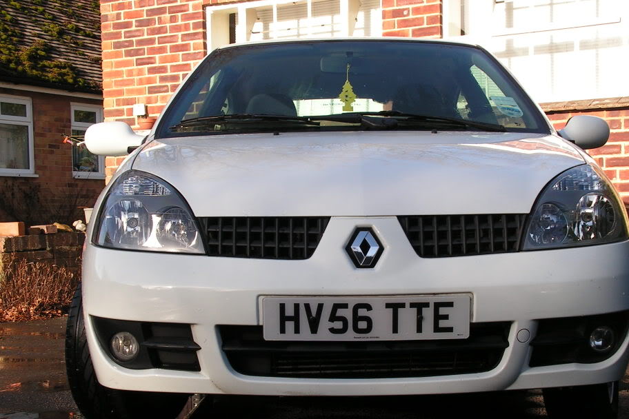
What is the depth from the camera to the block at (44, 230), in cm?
910.0
